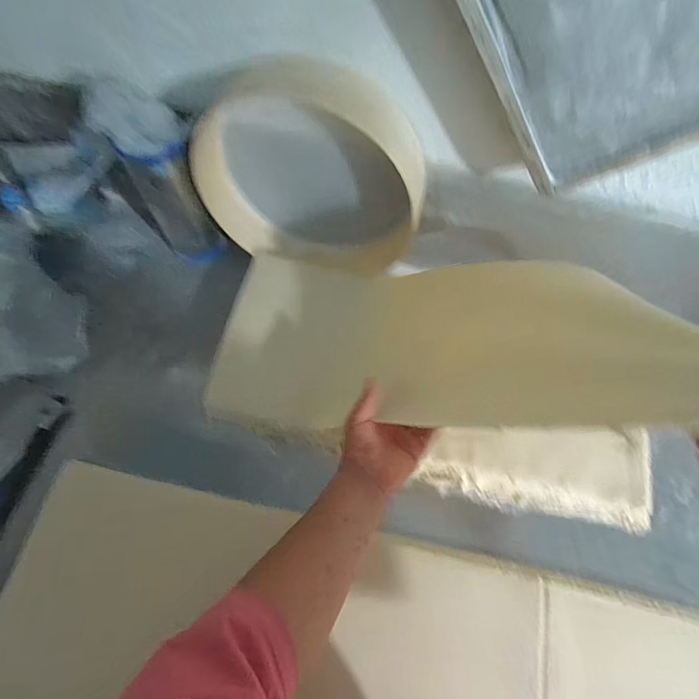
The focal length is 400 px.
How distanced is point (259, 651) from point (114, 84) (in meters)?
0.604

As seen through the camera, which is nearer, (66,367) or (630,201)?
(630,201)

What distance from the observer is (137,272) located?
2.151ft

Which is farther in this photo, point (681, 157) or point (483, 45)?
point (681, 157)

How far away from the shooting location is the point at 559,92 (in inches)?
14.12

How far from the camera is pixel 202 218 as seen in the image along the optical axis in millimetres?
617

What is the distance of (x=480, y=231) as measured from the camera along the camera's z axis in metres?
0.602

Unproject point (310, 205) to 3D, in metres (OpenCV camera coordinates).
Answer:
(-0.061, -0.224, 0.625)

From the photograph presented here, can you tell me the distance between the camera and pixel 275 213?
642 mm

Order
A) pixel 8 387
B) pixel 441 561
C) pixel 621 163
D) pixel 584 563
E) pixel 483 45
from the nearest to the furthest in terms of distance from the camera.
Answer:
pixel 483 45 → pixel 621 163 → pixel 441 561 → pixel 8 387 → pixel 584 563

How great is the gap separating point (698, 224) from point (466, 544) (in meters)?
0.525

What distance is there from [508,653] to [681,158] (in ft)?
1.865

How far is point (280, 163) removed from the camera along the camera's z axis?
57.1cm

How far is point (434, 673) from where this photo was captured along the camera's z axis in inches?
16.59

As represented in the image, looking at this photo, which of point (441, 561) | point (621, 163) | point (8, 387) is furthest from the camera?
point (8, 387)

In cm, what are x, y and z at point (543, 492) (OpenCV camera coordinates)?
(25.0, 18.5, 51.9)

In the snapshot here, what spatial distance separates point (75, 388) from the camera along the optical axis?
0.557m

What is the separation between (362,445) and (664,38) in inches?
17.04

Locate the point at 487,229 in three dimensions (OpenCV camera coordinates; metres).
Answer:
(0.202, -0.176, 0.589)

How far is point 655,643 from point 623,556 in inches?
5.97

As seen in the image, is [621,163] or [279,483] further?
[279,483]

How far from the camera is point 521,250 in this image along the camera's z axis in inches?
23.15

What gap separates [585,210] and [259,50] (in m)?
0.436
